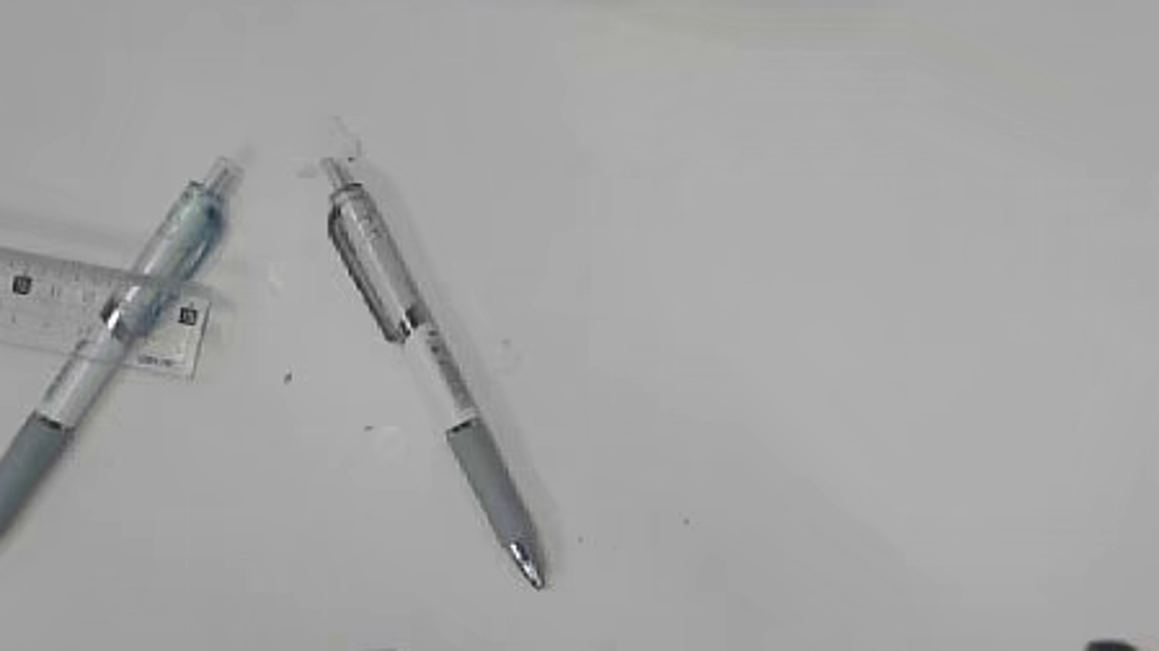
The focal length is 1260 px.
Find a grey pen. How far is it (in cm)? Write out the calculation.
Pixel: (360, 233)
Opposite edges: (322, 160), (540, 588)
Apparent size = √((540 - 322)² + (588 - 160)²) = 480 px
Real size ≈ 15.3 cm
Distance from the camera = focal length · real size / apparent size = 1260 · 15.3 / 480 = 40.2 cm
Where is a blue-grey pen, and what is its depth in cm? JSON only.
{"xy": [187, 236], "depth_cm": 39.4}
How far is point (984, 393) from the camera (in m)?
0.41
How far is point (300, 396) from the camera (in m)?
0.40
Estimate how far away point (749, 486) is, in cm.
39.9
